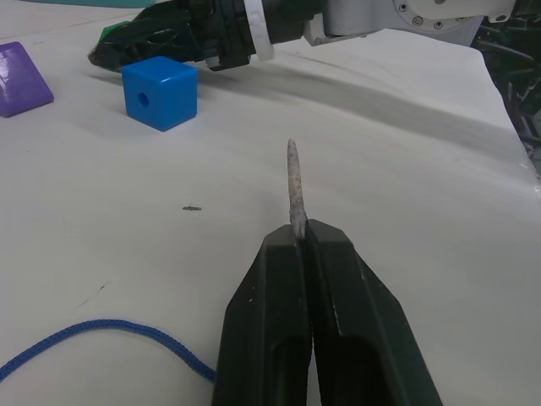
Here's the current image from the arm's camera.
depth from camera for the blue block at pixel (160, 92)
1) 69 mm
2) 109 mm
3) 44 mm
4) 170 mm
4
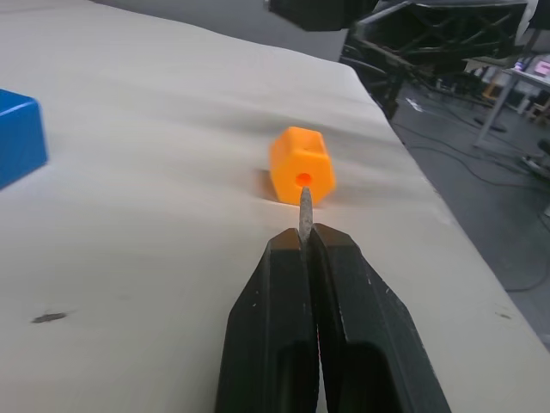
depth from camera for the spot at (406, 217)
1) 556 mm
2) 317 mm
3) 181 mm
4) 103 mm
3
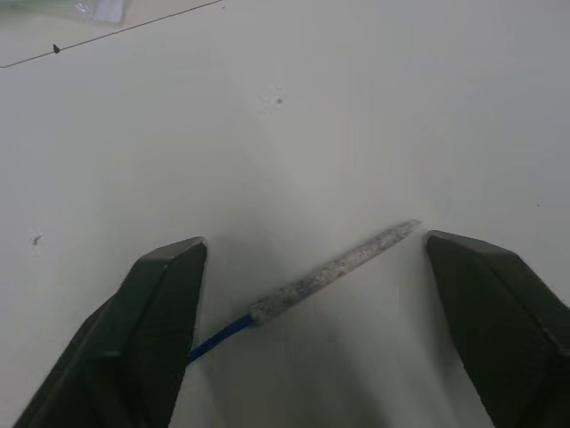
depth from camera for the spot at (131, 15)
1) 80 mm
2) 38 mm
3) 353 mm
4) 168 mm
4
